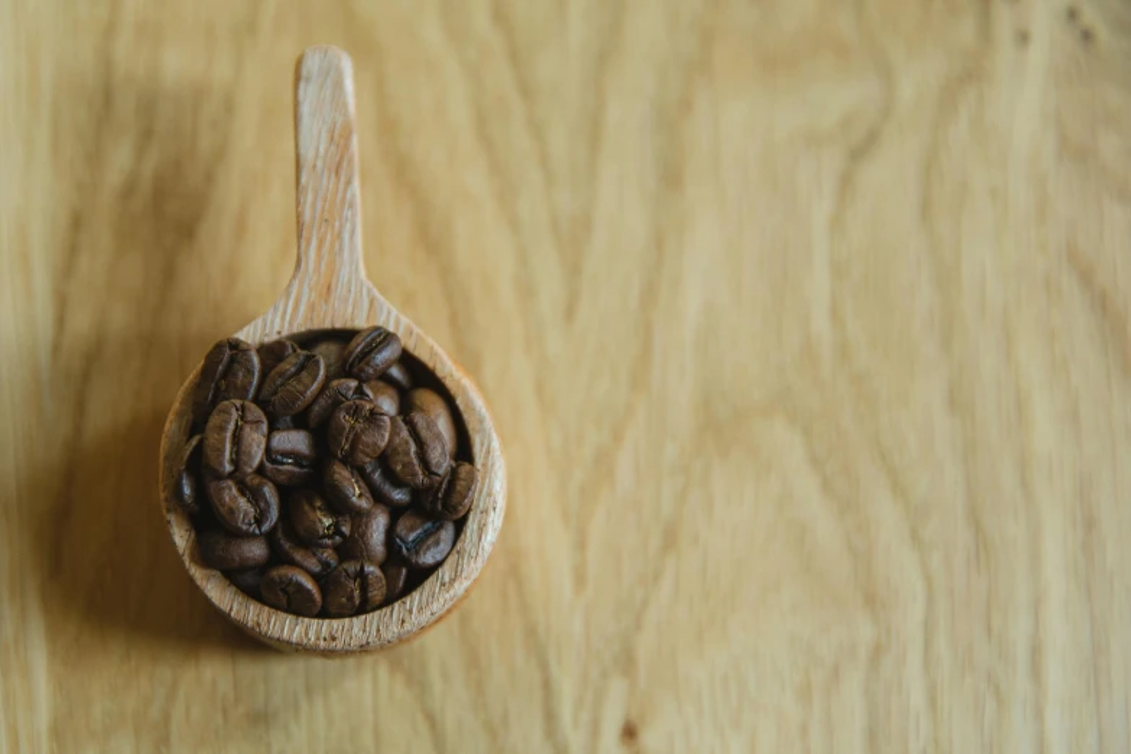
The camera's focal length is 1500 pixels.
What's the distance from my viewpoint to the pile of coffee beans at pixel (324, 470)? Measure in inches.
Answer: 8.5 inches
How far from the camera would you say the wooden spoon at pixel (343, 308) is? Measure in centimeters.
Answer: 23.1 centimeters
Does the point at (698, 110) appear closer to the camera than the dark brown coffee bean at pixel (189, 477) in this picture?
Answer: no
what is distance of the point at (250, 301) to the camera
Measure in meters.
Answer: 0.248 meters
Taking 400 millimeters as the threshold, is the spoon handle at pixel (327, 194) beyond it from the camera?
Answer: no
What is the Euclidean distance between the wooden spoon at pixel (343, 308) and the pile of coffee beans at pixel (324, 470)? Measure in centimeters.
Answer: 2.9 centimeters
